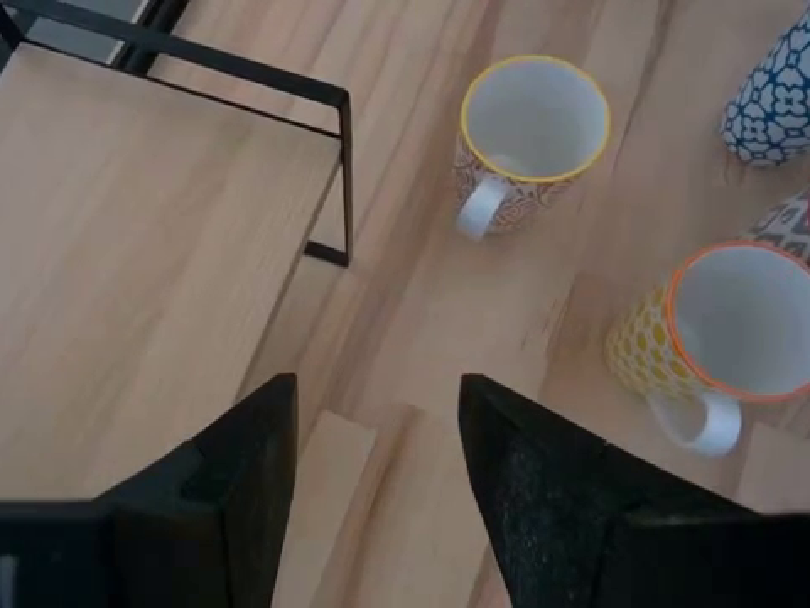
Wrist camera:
from the camera's view, the yellow-patterned mug located at column 726, row 340 is, relative to the handle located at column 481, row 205, on the right.
Since the blue mug located at column 800, row 103 won't move, the handle must go to the right in the image to meet it.
Toward the handle, the blue mug located at column 800, row 103 must move in the image in this vertical direction: down.
Considering only the image's vertical axis, the way the blue mug located at column 800, row 103 lies from the yellow-patterned mug located at column 726, row 340 is up.
